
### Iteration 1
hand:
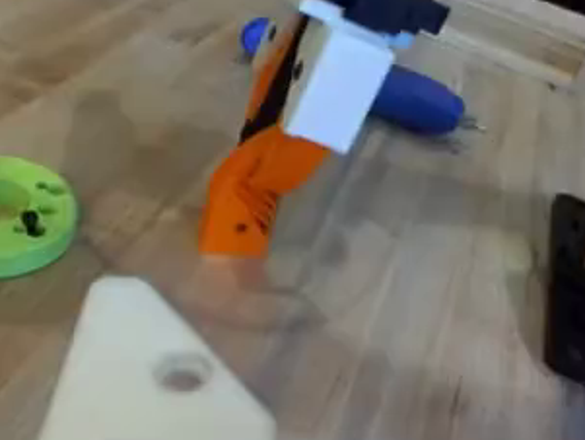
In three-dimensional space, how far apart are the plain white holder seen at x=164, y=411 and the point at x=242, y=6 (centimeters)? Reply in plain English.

Measured point to point, the plain white holder seen at x=164, y=411 and the point at x=242, y=6 are 69.8 cm apart.


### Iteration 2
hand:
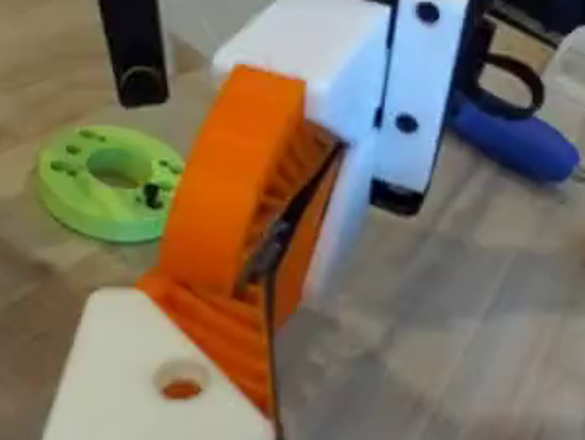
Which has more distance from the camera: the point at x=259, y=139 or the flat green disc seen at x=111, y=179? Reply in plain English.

Comparing the point at x=259, y=139 and the flat green disc seen at x=111, y=179, the more distant object is the flat green disc seen at x=111, y=179.

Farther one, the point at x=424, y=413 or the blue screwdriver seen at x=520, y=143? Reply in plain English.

As for the point at x=424, y=413 and the blue screwdriver seen at x=520, y=143, the farther away is the blue screwdriver seen at x=520, y=143.

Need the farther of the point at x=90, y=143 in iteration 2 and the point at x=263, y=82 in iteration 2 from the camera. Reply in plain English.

Of the point at x=90, y=143 in iteration 2 and the point at x=263, y=82 in iteration 2, the more distant from the viewpoint is the point at x=90, y=143 in iteration 2.


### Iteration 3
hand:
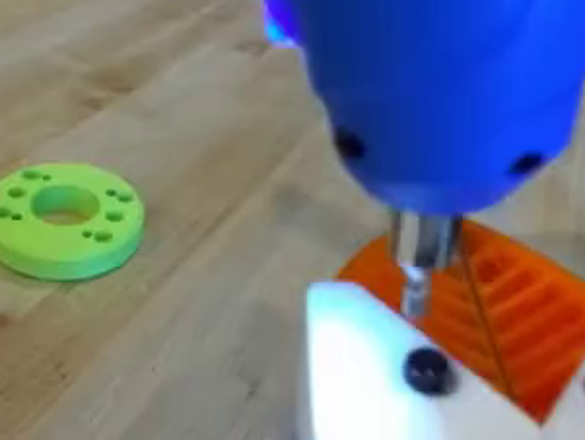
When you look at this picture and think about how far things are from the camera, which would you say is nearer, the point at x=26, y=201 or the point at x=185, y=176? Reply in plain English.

The point at x=26, y=201 and the point at x=185, y=176 differ in depth, and the closer of them is the point at x=26, y=201.

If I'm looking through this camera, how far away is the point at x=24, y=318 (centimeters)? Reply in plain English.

In this image, the depth of the point at x=24, y=318 is roughly 36.5 cm.

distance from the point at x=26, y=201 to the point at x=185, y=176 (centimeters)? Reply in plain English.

The segment joining the point at x=26, y=201 and the point at x=185, y=176 has a length of 11.8 cm.


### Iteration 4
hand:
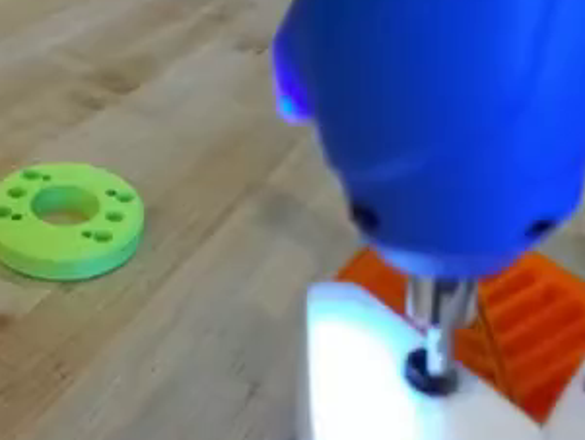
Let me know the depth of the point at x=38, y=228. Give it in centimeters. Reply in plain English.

From the lens, the point at x=38, y=228 is about 38.9 cm away.


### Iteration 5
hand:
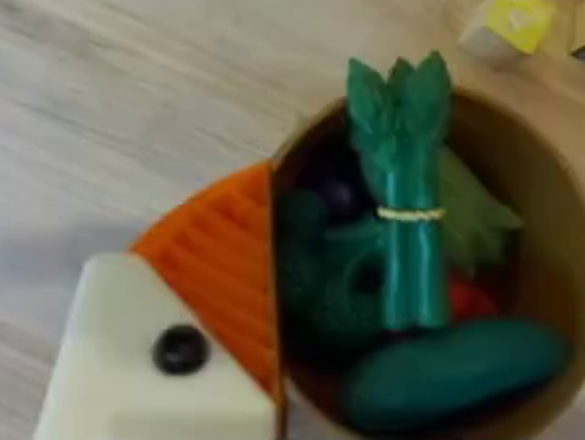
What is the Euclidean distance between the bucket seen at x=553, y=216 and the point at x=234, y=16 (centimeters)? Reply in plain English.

Straight-line distance, the bucket seen at x=553, y=216 to the point at x=234, y=16: 19.6 cm.

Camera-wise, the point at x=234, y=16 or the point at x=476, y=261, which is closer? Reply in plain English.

Of the point at x=476, y=261 and the point at x=234, y=16, the one nearer the lens is the point at x=476, y=261.

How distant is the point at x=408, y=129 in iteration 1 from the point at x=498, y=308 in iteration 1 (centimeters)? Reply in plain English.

Straight-line distance, the point at x=498, y=308 in iteration 1 to the point at x=408, y=129 in iteration 1: 21.5 cm.

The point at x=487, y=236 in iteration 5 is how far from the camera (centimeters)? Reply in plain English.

The camera is separated from the point at x=487, y=236 in iteration 5 by 31.1 cm.

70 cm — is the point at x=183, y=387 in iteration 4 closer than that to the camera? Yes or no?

yes

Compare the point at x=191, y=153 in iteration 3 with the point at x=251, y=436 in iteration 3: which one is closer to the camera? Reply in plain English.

Looking at the point at x=191, y=153 in iteration 3 and the point at x=251, y=436 in iteration 3, what sits nearer the lens is the point at x=251, y=436 in iteration 3.

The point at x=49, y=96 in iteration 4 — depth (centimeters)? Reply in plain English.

The point at x=49, y=96 in iteration 4 sits 53.4 cm from the camera.

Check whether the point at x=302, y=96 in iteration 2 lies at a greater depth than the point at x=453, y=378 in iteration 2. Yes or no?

no

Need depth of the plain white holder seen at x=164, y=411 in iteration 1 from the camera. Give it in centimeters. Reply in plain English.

The plain white holder seen at x=164, y=411 in iteration 1 has a depth from the camera of 10.6 cm.

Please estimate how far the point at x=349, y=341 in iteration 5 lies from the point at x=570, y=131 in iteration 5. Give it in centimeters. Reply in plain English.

The point at x=349, y=341 in iteration 5 and the point at x=570, y=131 in iteration 5 are 21.4 cm apart.

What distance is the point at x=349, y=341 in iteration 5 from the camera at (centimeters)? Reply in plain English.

The distance between the camera and the point at x=349, y=341 in iteration 5 comes out to 28.9 cm.

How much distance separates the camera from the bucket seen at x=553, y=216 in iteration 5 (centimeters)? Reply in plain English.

The bucket seen at x=553, y=216 in iteration 5 sits 29.7 cm from the camera.

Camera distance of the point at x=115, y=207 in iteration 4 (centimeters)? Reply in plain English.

The point at x=115, y=207 in iteration 4 is at a depth of 41.7 cm.

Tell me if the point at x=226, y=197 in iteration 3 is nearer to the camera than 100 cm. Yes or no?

yes

